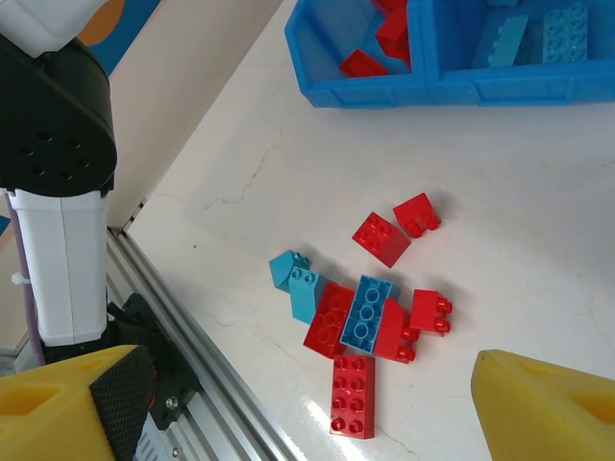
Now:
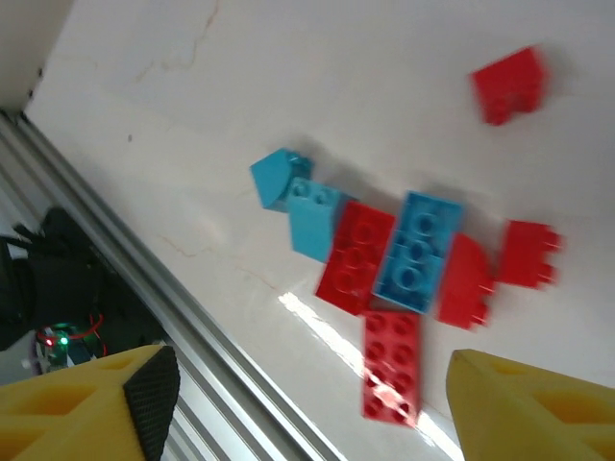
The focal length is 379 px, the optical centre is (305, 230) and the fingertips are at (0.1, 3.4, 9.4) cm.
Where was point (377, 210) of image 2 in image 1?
[343, 287]
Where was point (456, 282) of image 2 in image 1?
[389, 332]
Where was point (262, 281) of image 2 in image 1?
[272, 342]
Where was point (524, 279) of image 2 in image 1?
[426, 326]
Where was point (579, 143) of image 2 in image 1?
[463, 247]
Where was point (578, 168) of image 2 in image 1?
[463, 262]
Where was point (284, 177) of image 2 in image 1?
[289, 267]
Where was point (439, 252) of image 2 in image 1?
[381, 313]
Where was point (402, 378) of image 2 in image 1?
[356, 401]
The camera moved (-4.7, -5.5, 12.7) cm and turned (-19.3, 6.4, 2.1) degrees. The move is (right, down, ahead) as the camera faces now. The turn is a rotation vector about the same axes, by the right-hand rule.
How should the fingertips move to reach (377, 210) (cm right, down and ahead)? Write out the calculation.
Same point in image 1: (343, 287)
Lens distortion: small
Corrected for the turn = (343, 287) rotated by (19.3, -6.4, -2.1) degrees = (300, 157)
Shift in x = 300 - 377 = -77 px
Pixels from centre = 300 - 305 = -5 px
Depth = (focal length * move right - pixels from centre * move ahead) / shift = (379 * (-4.7) - (-5) * 12.7) / (-77) = (-1781.3 - (-63.5)) / (-77) = -1717.8 / (-77) = 22.3 cm
Right of the camera = (x - centre x) * depth / focal length = (377 - 305) * 22.3 / 379 = 4.2 cm
Down from the camera = (y - centre y) * depth / focal length = (210 - 230) * 22.3 / 379 = -1.2 cm
Offset = (right, down, depth) - fingertips = (4.2, -1.2, 22.3) - (0.1, 3.4, 9.4) = (4.1, -4.6, 12.9) cm
If I closed now, would that point be between the fingertips? no
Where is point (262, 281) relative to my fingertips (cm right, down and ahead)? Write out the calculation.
Same point in image 1: (272, 342)
Lens distortion: small
Corrected for the turn = (272, 342) rotated by (19.3, -6.4, -2.1) degrees = (232, 214)
Shift in y = 214 - 281 = -67 px
Pixels from centre = 214 - 230 = -16 px
Depth = (focal length * move down - pixels from centre * move ahead) / shift = (379 * (-5.5) - (-16) * 12.7) / (-67) = (-2084.5 - (-203.2)) / (-67) = -1881.3 / (-67) = 28.1 cm
Right of the camera = (x - centre x) * depth / focal length = (262 - 305) * 28.1 / 379 = -3.2 cm
Down from the camera = (y - centre y) * depth / focal length = (281 - 230) * 28.1 / 379 = 3.8 cm
Offset = (right, down, depth) - fingertips = (-3.2, 3.8, 28.1) - (0.1, 3.4, 9.4) = (-3.3, 0.4, 18.7) cm
If I closed now, would that point be between the fingertips? no
